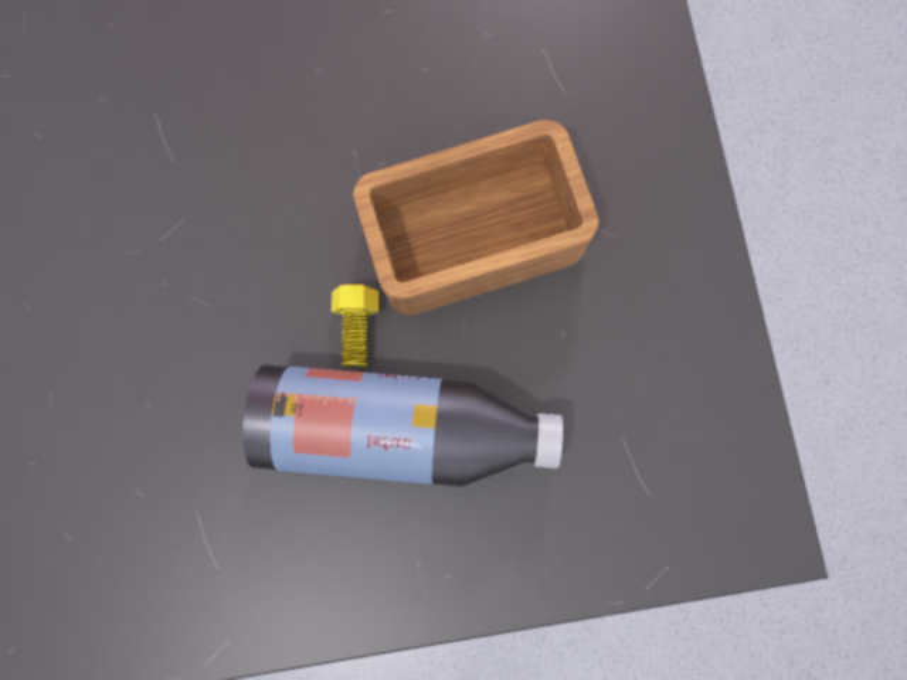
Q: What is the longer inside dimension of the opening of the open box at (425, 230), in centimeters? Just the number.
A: 11.2
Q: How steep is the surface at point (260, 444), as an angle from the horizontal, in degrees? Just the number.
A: 33
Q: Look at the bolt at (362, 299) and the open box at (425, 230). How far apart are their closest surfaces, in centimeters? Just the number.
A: 0.4
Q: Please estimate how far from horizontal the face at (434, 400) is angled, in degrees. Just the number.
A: 33
